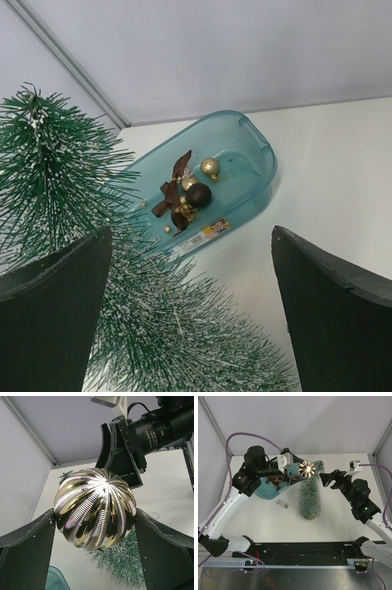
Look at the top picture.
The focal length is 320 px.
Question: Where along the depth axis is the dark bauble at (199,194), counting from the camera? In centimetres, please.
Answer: 58.3

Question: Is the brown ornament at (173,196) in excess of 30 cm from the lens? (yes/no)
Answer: yes

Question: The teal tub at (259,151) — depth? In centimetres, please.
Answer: 52.2

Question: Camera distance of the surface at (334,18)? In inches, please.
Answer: 19.9

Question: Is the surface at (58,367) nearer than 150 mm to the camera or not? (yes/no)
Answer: yes

